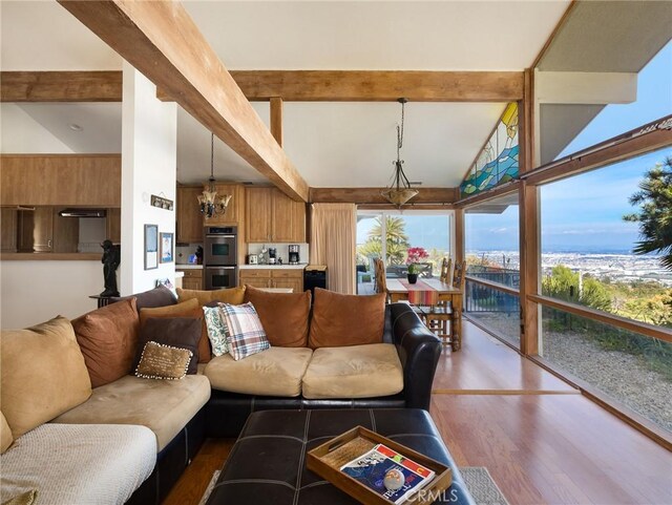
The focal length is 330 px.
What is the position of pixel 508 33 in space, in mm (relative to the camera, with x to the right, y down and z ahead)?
(1726, -2192, 3254)

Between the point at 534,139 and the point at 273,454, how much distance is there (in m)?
4.05

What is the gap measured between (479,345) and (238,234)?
14.7 feet

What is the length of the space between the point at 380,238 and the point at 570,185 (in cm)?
374

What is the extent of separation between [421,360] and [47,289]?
4.05 m

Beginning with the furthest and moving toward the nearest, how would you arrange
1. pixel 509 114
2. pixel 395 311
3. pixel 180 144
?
pixel 180 144 > pixel 509 114 > pixel 395 311

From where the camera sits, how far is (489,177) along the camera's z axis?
496cm

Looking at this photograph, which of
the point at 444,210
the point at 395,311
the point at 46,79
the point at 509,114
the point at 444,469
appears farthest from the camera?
the point at 444,210

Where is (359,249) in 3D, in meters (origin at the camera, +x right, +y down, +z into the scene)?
(0.48, -0.06, 6.68)

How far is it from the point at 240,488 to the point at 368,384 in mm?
1128

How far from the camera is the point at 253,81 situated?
366 cm

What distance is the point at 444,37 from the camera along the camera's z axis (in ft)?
10.7

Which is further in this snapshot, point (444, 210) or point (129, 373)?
point (444, 210)

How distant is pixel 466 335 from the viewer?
182 inches

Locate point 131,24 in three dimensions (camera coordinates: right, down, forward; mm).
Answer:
(-779, -870, 1243)

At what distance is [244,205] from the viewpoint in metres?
6.34

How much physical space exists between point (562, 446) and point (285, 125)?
15.8 feet

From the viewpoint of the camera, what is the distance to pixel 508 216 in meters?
4.53

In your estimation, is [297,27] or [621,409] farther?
[297,27]

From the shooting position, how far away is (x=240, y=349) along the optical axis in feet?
7.90

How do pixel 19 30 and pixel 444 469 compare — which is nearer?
pixel 444 469

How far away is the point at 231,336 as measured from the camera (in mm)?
2420

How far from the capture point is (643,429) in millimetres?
2258
